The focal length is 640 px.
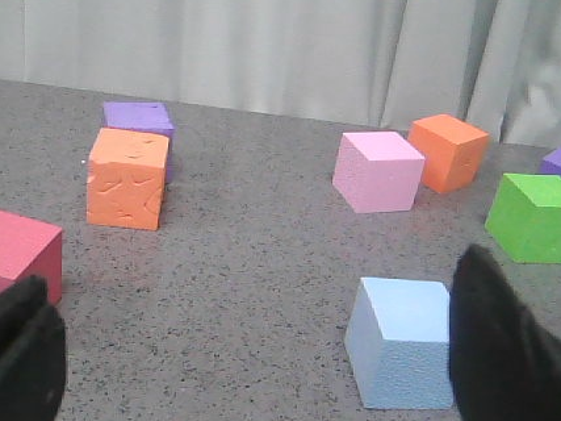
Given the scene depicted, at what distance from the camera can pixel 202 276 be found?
1.660 ft

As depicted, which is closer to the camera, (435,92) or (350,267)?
(350,267)

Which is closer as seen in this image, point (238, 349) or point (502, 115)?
point (238, 349)

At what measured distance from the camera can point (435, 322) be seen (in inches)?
16.15

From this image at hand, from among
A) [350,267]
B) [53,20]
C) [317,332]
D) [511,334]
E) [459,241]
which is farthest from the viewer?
[53,20]

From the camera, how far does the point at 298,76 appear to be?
79.3cm

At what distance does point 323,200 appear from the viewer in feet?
2.100

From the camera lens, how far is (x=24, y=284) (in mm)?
95

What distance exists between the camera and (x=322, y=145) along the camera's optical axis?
29.59 inches

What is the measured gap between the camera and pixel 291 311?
488 millimetres

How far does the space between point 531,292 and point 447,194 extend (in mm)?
165

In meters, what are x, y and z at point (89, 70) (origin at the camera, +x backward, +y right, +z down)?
(-0.772, -0.230, -0.169)

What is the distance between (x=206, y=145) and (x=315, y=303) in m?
0.270

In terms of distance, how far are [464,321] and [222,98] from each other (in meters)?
0.724

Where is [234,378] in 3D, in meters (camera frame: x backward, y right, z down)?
(-0.423, -0.030, 0.108)

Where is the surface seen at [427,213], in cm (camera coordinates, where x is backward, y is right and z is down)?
(-65.2, 14.8, 0.3)

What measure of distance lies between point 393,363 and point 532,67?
21.94 inches

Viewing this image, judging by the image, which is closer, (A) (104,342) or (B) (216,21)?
(A) (104,342)

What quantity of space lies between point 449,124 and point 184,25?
1.075 ft

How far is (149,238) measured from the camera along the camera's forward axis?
53.9 centimetres

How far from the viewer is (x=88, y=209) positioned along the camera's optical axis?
53.6 centimetres

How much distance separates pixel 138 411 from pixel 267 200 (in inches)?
10.88

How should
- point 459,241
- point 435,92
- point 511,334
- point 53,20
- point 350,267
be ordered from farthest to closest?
point 435,92 > point 53,20 > point 459,241 > point 350,267 > point 511,334
